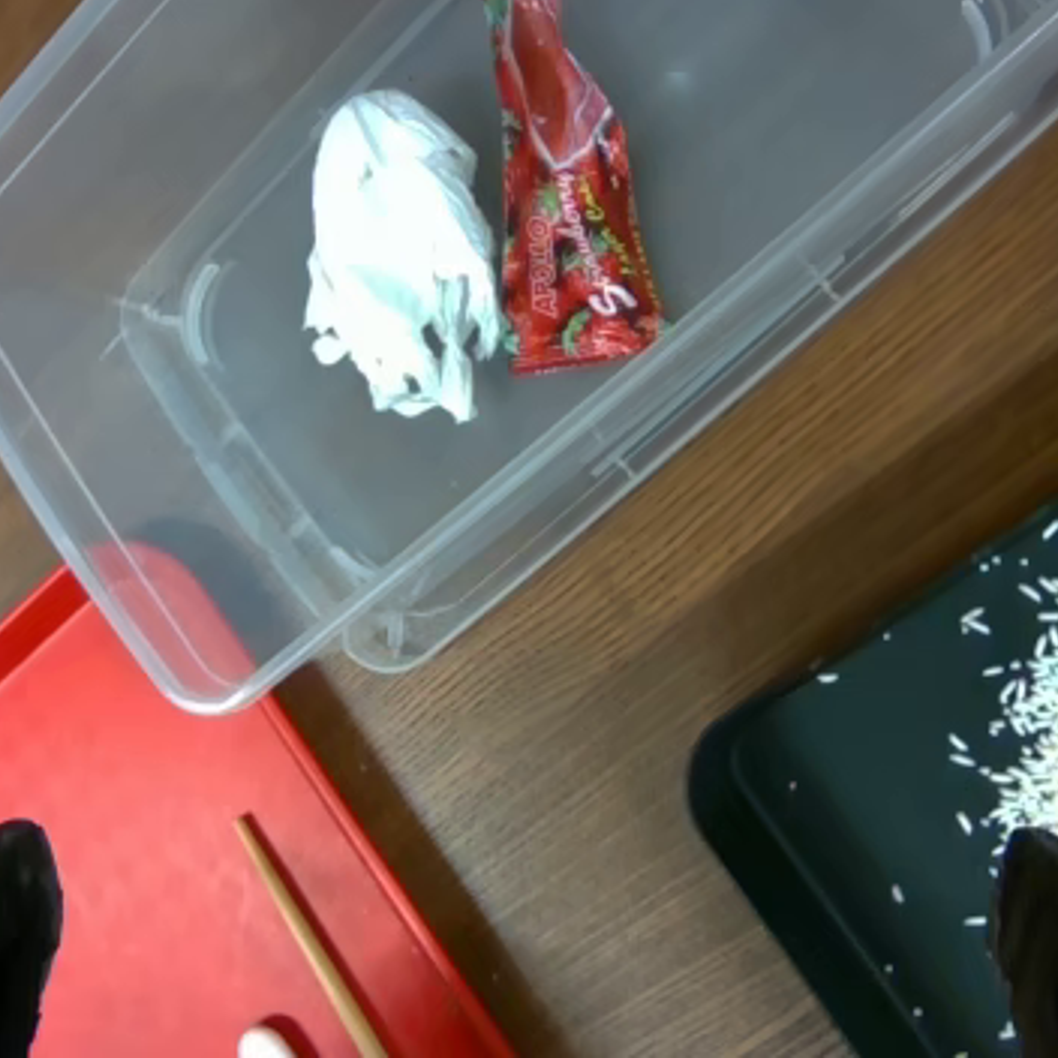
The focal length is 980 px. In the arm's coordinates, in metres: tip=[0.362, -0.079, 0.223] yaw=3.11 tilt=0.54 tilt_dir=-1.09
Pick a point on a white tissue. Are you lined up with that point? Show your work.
White tissue: pixel (401, 250)
Going straight down, the gripper lands at: (726, 644)
Offset right in the image ≈ -0.102 m
Offset up in the image ≈ 0.128 m
Image right, in the arm's axes = (cos(yaw), sin(yaw)) = (cos(3.11), sin(3.11)) = (-1.000, 0.032)
Image up, in the arm's axes = (-sin(yaw), cos(yaw)) = (-0.032, -1.000)
Move = offset right × image right + offset up × image up = -0.102 × (-1.000, 0.032) + 0.128 × (-0.032, -1.000) = (0.098, -0.131) m
New position = tip + move = (0.362, -0.079) + (0.098, -0.131) = (0.460, -0.210) m
Length of the move = √(0.098² + (-0.131)²) = 0.164 m
Lined up (within 0.02 m)? 0.164 ≥ 0.02, so no
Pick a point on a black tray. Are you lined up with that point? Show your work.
Black tray: pixel (828, 785)
Going straight down, the gripper lands at: (726, 644)
Offset right in the image ≈ 0.031 m
Offset up in the image ≈ -0.043 m
Image right, in the arm's axes = (cos(yaw), sin(yaw)) = (cos(3.11), sin(3.11)) = (-1.000, 0.032)
Image up, in the arm's axes = (-sin(yaw), cos(yaw)) = (-0.032, -1.000)
Move = offset right × image right + offset up × image up = 0.031 × (-1.000, 0.032) + (-0.043) × (-0.032, -1.000) = (-0.030, 0.044) m
New position = tip + move = (0.362, -0.079) + (-0.030, 0.044) = (0.332, -0.035) m
Length of the move = √((-0.030)² + 0.044²) = 0.053 m
Lined up (within 0.02 m)? 0.053 ≥ 0.02, so no
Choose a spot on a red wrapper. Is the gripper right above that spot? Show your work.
Red wrapper: pixel (581, 296)
Going straight down, the gripper lands at: (726, 644)
Offset right in the image ≈ -0.044 m
Offset up in the image ≈ 0.112 m
Image right, in the arm's axes = (cos(yaw), sin(yaw)) = (cos(3.11), sin(3.11)) = (-1.000, 0.032)
Image up, in the arm's axes = (-sin(yaw), cos(yaw)) = (-0.032, -1.000)
Move = offset right × image right + offset up × image up = -0.044 × (-1.000, 0.032) + 0.112 × (-0.032, -1.000) = (0.040, -0.113) m
New position = tip + move = (0.362, -0.079) + (0.040, -0.113) = (0.402, -0.192) m
Length of the move = √(0.040² + (-0.113)²) = 0.120 m
Lined up (within 0.02 m)? 0.120 ≥ 0.02, so no
